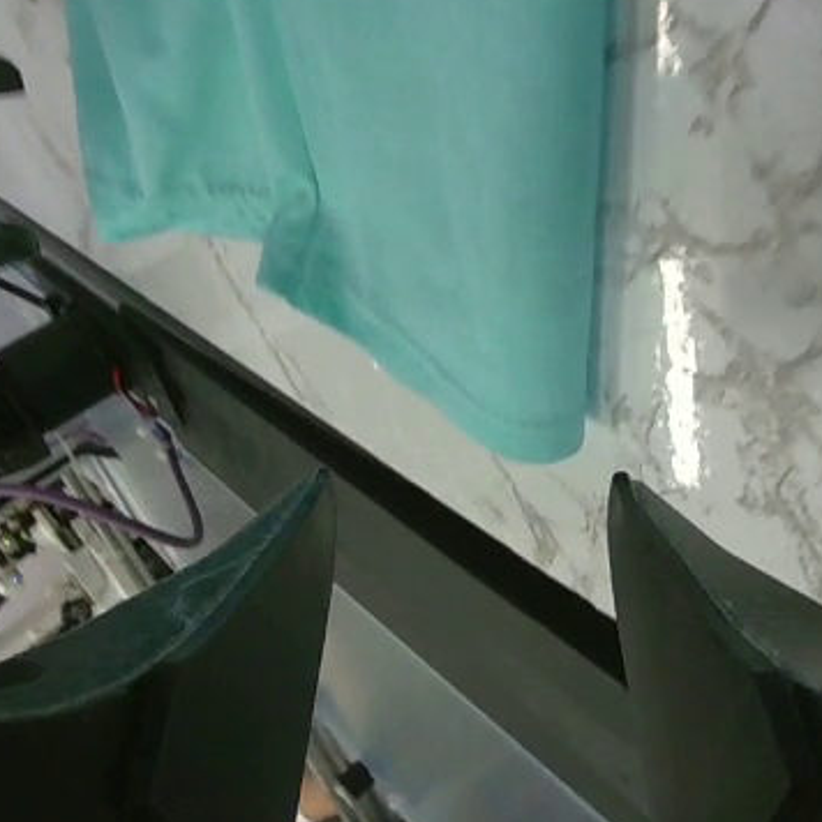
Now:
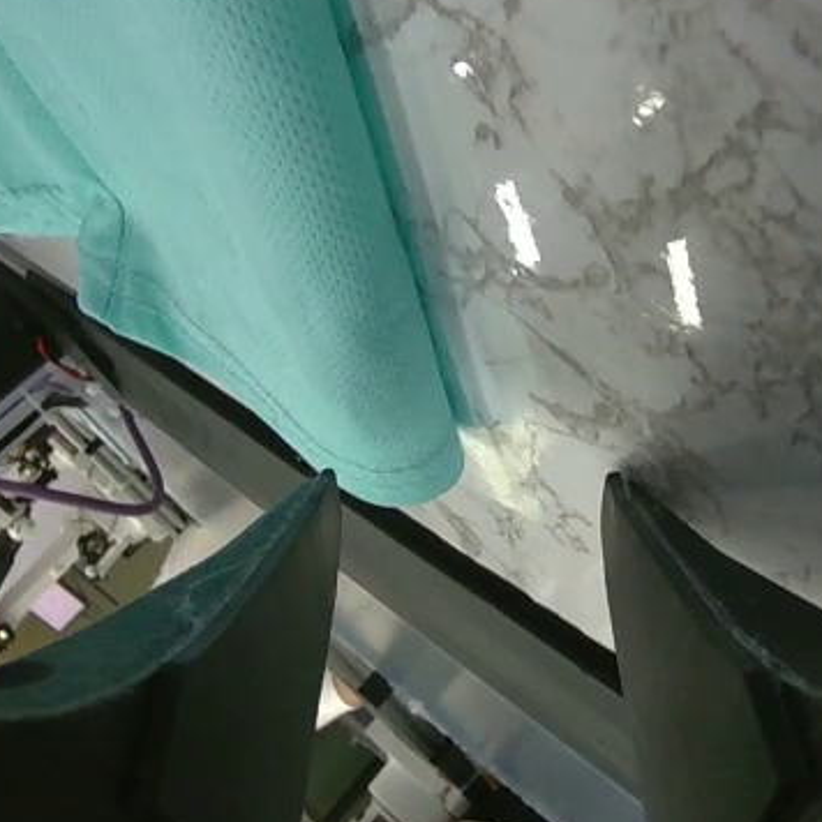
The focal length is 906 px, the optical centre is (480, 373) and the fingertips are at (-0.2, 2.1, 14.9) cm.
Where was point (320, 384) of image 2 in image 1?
[500, 336]
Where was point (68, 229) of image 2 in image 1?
[246, 227]
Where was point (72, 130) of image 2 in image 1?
[311, 129]
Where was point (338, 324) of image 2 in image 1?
[534, 278]
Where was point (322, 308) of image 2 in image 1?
[528, 263]
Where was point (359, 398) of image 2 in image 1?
[530, 350]
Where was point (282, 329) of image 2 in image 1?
[479, 287]
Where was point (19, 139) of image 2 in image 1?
[248, 138]
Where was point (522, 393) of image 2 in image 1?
[658, 362]
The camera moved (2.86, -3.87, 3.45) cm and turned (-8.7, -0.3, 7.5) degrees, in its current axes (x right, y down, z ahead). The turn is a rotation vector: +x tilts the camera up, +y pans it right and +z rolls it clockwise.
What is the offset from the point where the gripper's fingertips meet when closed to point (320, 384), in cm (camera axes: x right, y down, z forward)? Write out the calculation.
In image 1: (500, 336)
Lens distortion: small
With the camera's turn undone = (500, 336) rotated by (8.7, 0.3, -7.5) degrees = (491, 194)
Disparity in y = 194 - 384 = -190 px
Pixels from centre = 194 - 373 = -179 px
Depth = (focal length * move down - pixels from centre * move ahead) / disparity = (906 * (-3.87) - (-179) * 3.45) / (-190) = (-3506.22 - (-617.55)) / (-190) = -2888.67 / (-190) = 15.2 cm
Right of the camera = (x - centre x) * depth / focal length = (320 - 480) * 15.2 / 906 = -2.7 cm
Down from the camera = (y - centre y) * depth / focal length = (384 - 373) * 15.2 / 906 = 0.2 cm
Offset = (right, down, depth) - fingertips = (-2.7, 0.2, 15.2) - (-0.2, 2.1, 14.9) = (-2.5, -1.9, 0.3) cm
Would closing now pinch that exact spot? no
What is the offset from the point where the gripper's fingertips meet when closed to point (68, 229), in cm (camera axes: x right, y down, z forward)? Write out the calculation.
In image 1: (246, 227)
Lens distortion: small
With the camera's turn undone = (246, 227) rotated by (8.7, 0.3, -7.5) degrees = (216, 115)
Disparity in x = 216 - 68 = 148 px
Pixels from centre = 216 - 480 = -264 px
Depth = (focal length * move right - pixels from centre * move ahead) / disparity = (906 * 2.86 - (-264) * 3.45) / 148 = (2591.16 - (-910.8)) / 148 = 3501.96 / 148 = 23.7 cm
Right of the camera = (x - centre x) * depth / focal length = (68 - 480) * 23.7 / 906 = -10.8 cm
Down from the camera = (y - centre y) * depth / focal length = (229 - 373) * 23.7 / 906 = -3.8 cm
Offset = (right, down, depth) - fingertips = (-10.8, -3.8, 23.7) - (-0.2, 2.1, 14.9) = (-10.6, -5.9, 8.8) cm
Would closing now pinch that exact spot? no
